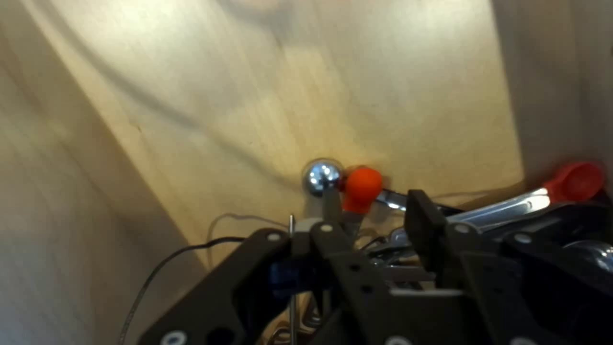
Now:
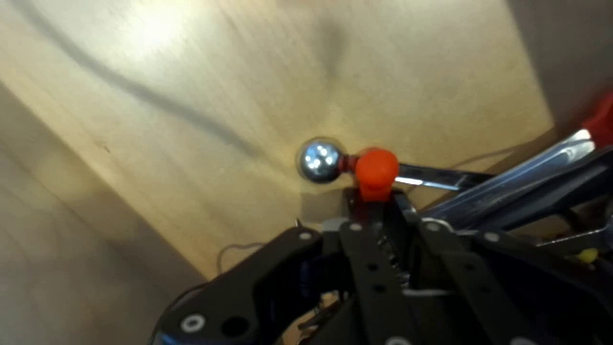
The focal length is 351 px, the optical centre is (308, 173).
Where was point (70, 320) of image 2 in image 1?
[84, 279]
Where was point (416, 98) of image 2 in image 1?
[419, 134]
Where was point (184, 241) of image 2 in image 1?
[189, 224]
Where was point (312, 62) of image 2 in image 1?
[338, 87]
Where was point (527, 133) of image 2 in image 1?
[502, 179]
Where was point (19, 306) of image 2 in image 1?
[44, 258]
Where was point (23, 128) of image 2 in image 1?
[64, 96]
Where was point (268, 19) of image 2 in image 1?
[309, 44]
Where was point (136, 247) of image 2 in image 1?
[143, 223]
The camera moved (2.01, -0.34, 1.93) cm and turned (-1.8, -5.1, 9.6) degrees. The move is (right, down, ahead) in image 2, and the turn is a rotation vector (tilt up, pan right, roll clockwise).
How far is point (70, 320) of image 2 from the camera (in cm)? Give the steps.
Same point in image 1: (84, 279)
Lens distortion: small
With the camera's turn undone = (84, 279) rotated by (1.8, 5.1, -9.6) degrees = (146, 294)
Parallax in x = 146 - 70 = 76 px
Pixels from centre = 146 - 308 = -162 px
Depth = (focal length * move right - pixels from centre * move ahead) / parallax = (351 * 2.01 - (-162) * 1.93) / 76 = (705.51 - (-312.66)) / 76 = 1018.17 / 76 = 13.4 cm
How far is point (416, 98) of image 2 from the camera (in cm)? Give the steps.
Same point in image 1: (419, 134)
Lens distortion: small
With the camera's turn undone = (419, 134) rotated by (1.8, 5.1, -9.6) degrees = (446, 100)
Parallax in x = 446 - 416 = 30 px
Pixels from centre = 446 - 308 = 138 px
Depth = (focal length * move right - pixels from centre * move ahead) / parallax = (351 * 2.01 - 138 * 1.93) / 30 = (705.51 - 266.34) / 30 = 439.17 / 30 = 14.6 cm
